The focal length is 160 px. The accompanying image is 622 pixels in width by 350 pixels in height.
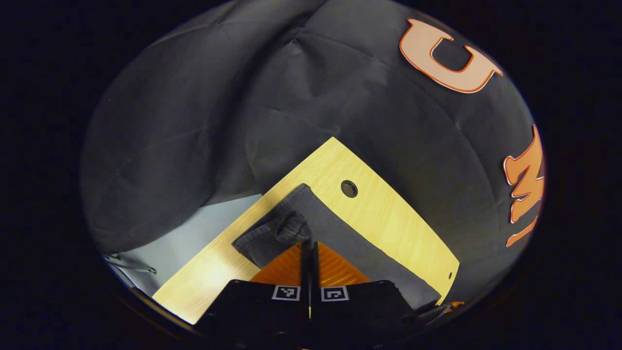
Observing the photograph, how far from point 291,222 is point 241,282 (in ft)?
0.52

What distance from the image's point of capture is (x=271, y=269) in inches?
3.48

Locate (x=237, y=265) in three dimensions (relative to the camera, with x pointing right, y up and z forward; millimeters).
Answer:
(-135, -184, 225)

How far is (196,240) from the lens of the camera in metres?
0.69

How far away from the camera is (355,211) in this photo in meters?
0.40

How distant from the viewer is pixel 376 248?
355mm

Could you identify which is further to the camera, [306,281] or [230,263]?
[230,263]

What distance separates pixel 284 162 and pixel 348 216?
1.643 feet

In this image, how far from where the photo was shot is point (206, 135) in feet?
1.60

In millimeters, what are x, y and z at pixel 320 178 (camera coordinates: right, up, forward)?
(28, 0, 416)

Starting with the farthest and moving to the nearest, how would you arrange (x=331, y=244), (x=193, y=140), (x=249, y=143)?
1. (x=249, y=143)
2. (x=193, y=140)
3. (x=331, y=244)

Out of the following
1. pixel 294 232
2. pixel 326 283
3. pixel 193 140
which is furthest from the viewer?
pixel 193 140

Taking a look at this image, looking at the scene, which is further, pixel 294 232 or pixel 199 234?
pixel 199 234

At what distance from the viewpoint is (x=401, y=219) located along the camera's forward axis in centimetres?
45.3

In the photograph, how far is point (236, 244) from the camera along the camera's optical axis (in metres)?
0.24

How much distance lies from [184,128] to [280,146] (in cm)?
44.2

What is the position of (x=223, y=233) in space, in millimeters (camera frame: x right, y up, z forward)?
(-168, -120, 250)

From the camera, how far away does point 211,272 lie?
7.64 inches

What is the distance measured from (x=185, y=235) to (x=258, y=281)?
102.5 centimetres

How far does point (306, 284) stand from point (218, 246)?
244 mm

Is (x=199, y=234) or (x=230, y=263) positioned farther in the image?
(x=199, y=234)

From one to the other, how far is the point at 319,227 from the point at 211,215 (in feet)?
2.70

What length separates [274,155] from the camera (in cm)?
75.6
